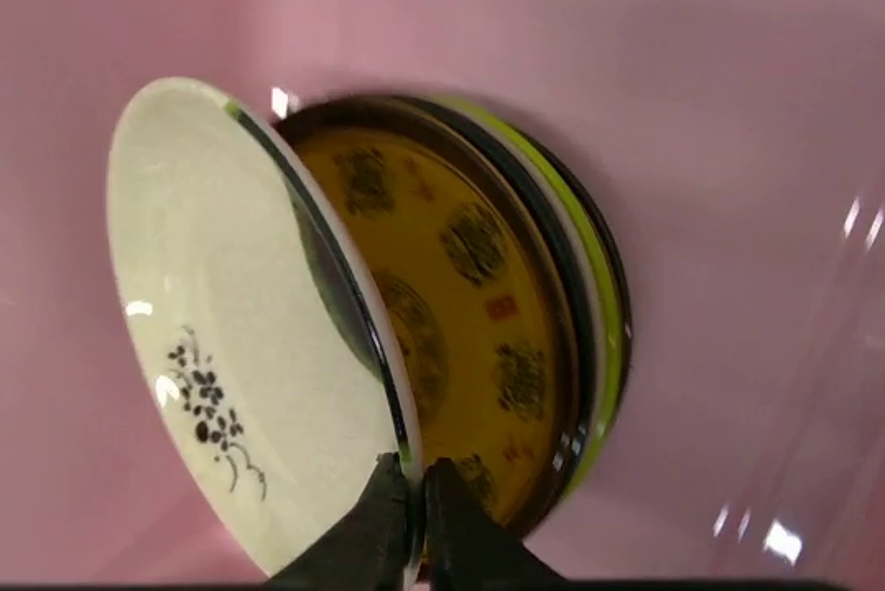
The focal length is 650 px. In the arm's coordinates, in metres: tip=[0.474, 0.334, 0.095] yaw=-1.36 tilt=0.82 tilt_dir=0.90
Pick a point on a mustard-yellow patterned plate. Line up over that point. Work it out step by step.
Mustard-yellow patterned plate: at (469, 335)
Spot straight below the gripper: (506, 415)
Offset right in the picture ≈ -0.013 m
Offset up in the picture ≈ 0.022 m
Picture right, in the arm's axes = (cos(yaw), sin(yaw)) = (cos(-1.36), sin(-1.36)) = (0.209, -0.978)
Picture up, in the arm's axes = (-sin(yaw), cos(yaw)) = (0.978, 0.209)
Move = offset right × picture right + offset up × picture up = -0.013 × (0.209, -0.978) + 0.022 × (0.978, 0.209) = (0.019, 0.017) m
New position = tip + move = (0.474, 0.334) + (0.019, 0.017) = (0.493, 0.351) m
Length of the move = √(0.019² + 0.017²) = 0.025 m
Lined up already (within 0.02 m)? 0.025 ≥ 0.02, so no
